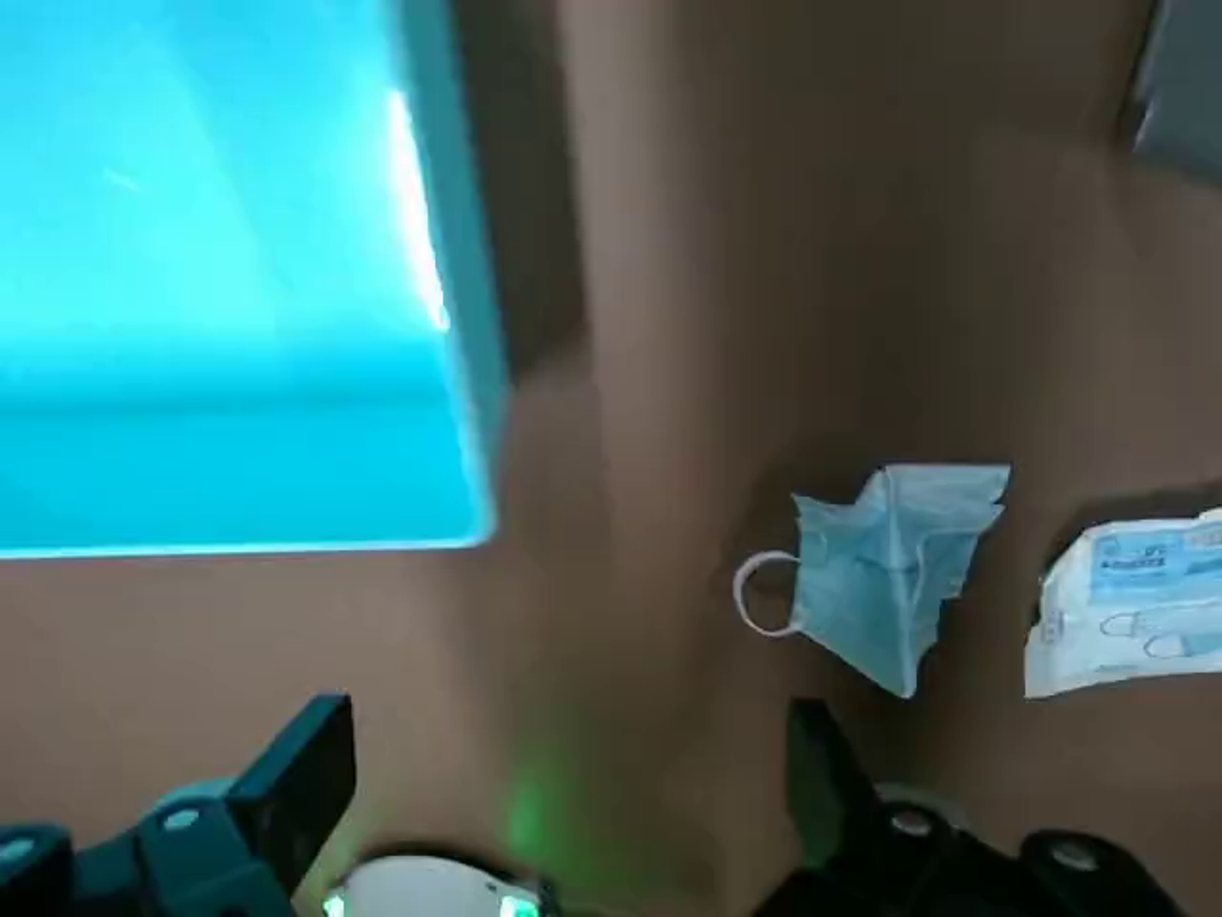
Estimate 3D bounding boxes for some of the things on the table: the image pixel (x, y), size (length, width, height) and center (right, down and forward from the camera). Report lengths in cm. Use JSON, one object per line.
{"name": "blue face mask", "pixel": [877, 572], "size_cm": [13.9, 8.8, 6.7], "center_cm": [13.2, 6.2, 36.6]}

